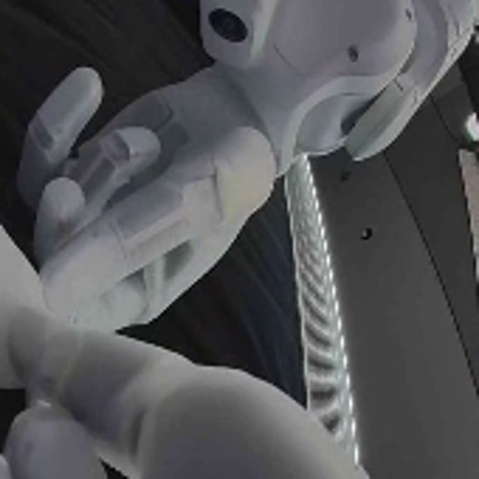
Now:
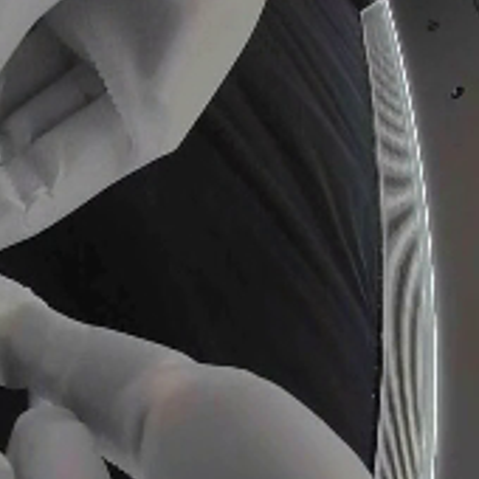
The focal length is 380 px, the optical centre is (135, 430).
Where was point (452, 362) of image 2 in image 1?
[373, 477]
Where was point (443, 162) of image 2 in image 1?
[357, 298]
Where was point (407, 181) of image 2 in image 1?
[324, 319]
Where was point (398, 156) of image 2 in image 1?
[316, 297]
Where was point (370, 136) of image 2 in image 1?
[291, 281]
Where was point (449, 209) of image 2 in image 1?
[363, 341]
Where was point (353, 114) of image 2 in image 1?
[275, 263]
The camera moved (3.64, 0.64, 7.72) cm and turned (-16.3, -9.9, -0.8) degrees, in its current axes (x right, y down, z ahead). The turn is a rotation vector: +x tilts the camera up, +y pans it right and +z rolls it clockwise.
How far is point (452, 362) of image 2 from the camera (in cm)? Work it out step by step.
In image 1: (373, 477)
Lens distortion: too large to triangulate
Estimated depth ≈ 111.2 cm
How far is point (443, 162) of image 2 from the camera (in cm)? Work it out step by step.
In image 1: (357, 298)
Lens distortion: too large to triangulate
Estimated depth ≈ 119.4 cm
